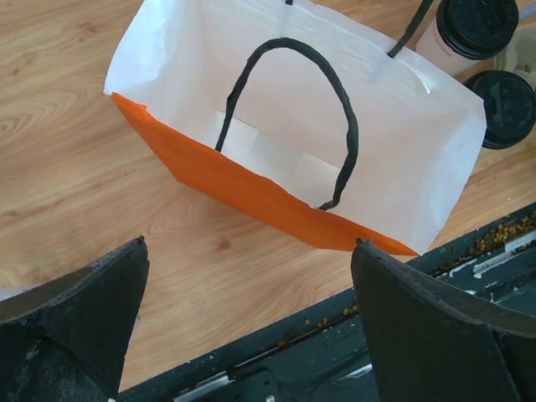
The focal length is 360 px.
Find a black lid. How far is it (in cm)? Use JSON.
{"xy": [503, 90], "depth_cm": 39.1}
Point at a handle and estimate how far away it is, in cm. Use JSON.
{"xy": [281, 42], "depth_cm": 26.5}
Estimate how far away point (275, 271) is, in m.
0.469
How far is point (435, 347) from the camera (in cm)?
8.2
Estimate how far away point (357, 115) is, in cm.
31.0
